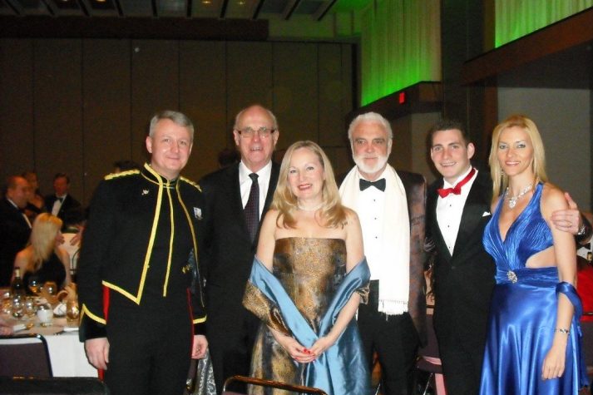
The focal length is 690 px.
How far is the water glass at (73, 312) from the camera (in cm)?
403.1
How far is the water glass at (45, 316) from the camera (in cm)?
403.9
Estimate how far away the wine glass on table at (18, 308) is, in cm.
421.9
